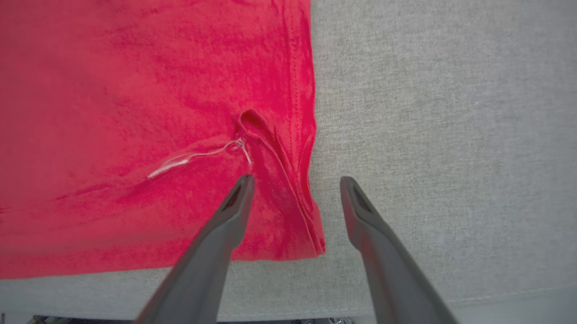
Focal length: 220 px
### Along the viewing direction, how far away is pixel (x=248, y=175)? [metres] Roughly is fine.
0.11 m

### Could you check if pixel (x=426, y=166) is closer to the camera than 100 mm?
No

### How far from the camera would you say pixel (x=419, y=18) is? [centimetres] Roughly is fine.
13 cm

